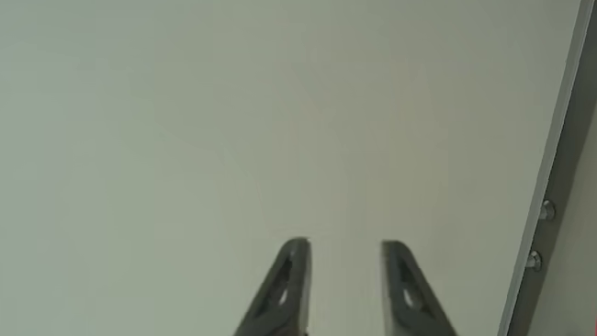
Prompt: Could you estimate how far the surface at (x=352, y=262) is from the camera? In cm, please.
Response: 74.0

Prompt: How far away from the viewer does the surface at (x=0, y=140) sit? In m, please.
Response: 0.632

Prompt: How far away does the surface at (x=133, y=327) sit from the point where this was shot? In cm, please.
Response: 76.6

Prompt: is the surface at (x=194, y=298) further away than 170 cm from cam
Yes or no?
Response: no

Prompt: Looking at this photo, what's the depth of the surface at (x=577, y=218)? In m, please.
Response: 0.709

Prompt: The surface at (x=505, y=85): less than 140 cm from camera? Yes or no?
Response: yes

